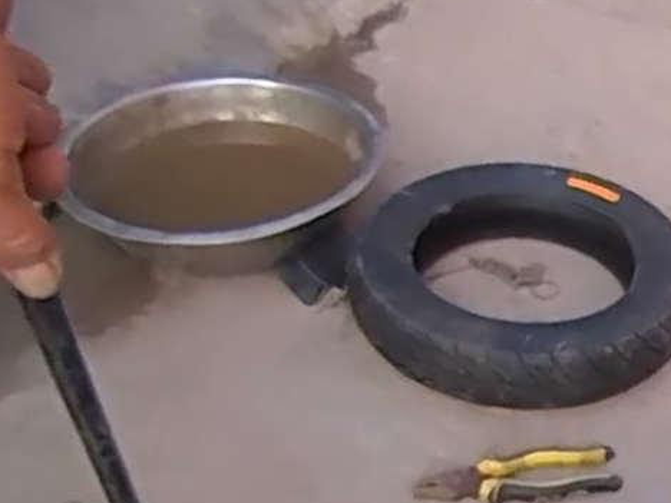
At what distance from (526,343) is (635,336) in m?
0.12

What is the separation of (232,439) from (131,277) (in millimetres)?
416

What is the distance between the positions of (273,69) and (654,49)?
2.296 feet

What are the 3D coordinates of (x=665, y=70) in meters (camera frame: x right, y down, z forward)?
(0.602, -0.334, 1.763)

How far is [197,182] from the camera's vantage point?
1329 mm

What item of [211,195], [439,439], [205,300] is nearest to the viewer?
[439,439]

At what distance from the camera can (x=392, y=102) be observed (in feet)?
5.48

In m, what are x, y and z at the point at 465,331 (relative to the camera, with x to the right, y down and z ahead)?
(0.129, 0.079, 0.969)

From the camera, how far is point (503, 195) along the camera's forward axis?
119.6cm

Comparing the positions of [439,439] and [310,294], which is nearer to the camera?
[439,439]

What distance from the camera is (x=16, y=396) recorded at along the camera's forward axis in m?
1.09

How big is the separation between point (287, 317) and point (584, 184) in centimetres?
39.4

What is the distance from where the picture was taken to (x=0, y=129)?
1.179ft

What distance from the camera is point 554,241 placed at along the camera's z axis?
3.791ft

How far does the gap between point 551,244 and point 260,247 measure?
1.142ft

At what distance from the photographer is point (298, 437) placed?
0.99 metres

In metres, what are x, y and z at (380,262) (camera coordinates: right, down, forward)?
(0.051, 0.013, 1.087)

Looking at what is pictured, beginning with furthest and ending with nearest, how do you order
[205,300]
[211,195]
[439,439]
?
[211,195], [205,300], [439,439]

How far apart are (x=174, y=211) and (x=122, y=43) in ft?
1.27

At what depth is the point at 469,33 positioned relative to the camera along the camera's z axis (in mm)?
1812

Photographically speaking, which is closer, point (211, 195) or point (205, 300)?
point (205, 300)

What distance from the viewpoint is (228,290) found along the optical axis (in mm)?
1164
